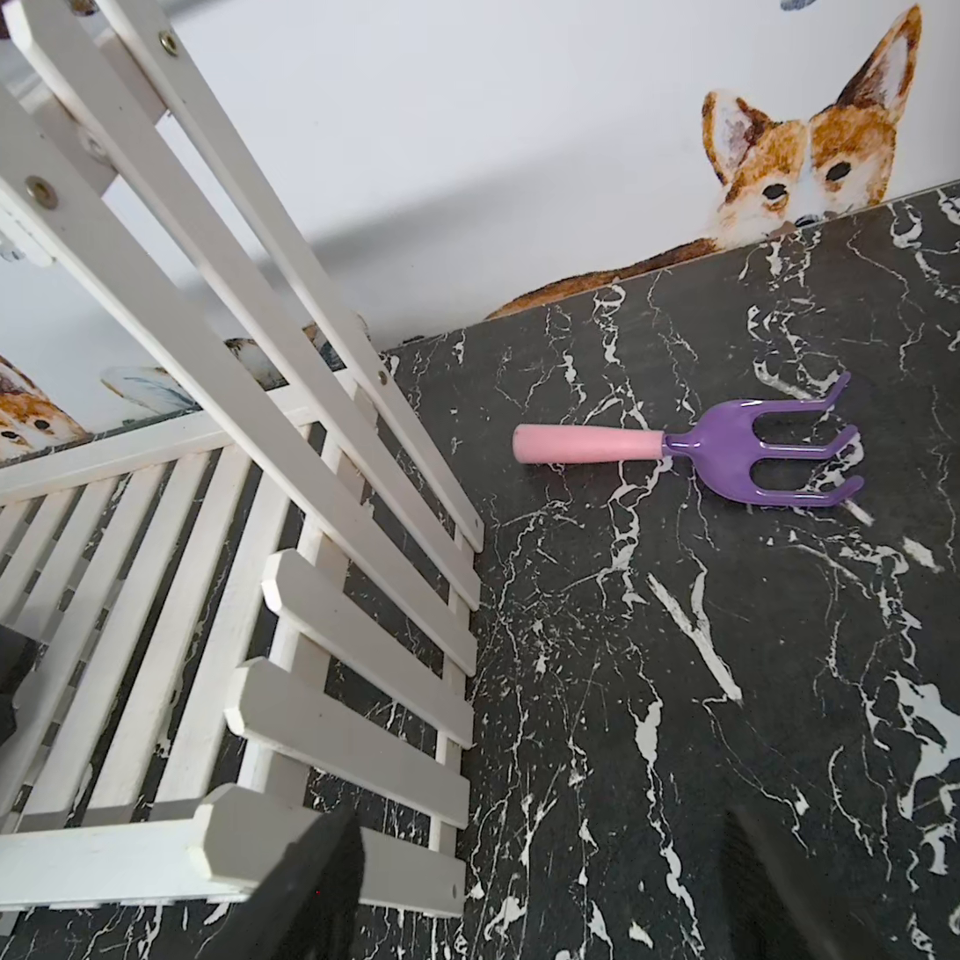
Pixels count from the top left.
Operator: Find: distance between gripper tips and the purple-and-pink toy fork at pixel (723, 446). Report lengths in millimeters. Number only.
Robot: 299
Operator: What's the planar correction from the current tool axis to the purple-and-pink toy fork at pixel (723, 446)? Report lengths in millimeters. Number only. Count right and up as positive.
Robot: (107, -44)
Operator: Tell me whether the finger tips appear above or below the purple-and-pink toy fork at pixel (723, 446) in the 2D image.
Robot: below
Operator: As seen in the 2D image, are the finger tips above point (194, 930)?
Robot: yes
